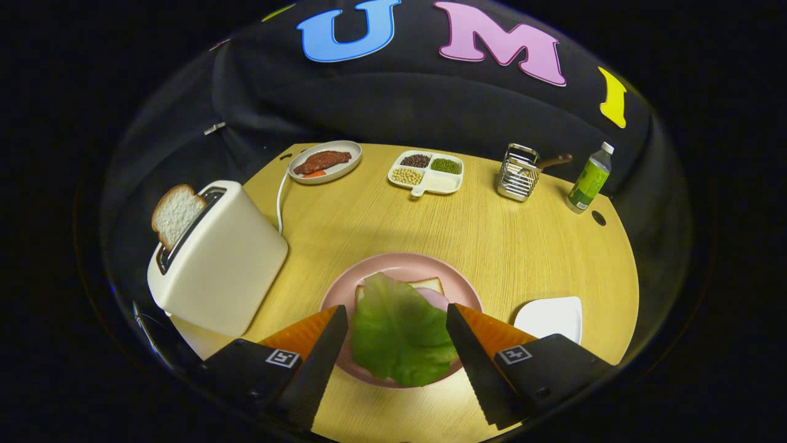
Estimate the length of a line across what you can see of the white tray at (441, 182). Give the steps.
Actual span ≈ 16.6 cm
Opposite edges: (389, 169), (462, 180)
Span in pixels = √((462 - 389)² + (180 - 169)²) = 74 px
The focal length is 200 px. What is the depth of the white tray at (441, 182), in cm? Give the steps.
Depth = focal length · actual span / span in pixels = 200 · 16.6 / 74 = 44.9 cm
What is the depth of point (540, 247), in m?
0.303
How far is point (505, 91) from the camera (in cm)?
35.8
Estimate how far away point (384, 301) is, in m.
0.217
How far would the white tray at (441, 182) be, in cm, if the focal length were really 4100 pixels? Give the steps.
Depth = focal length · actual span / span in pixels = 4100 · 16.6 / 74 = 919.7 cm
